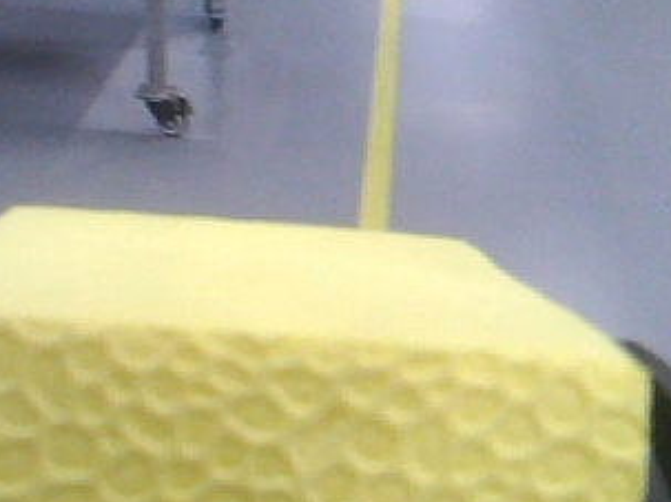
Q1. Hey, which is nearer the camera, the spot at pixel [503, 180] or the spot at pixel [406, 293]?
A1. The spot at pixel [406, 293]

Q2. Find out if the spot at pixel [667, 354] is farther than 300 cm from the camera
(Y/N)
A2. N

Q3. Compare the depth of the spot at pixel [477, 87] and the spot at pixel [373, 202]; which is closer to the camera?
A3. The spot at pixel [373, 202]

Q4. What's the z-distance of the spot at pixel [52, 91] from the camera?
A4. 254 cm

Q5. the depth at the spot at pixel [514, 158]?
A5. 240 cm

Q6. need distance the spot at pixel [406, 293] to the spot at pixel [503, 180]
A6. 226 cm

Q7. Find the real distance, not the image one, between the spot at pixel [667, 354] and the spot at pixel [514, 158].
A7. 66 cm

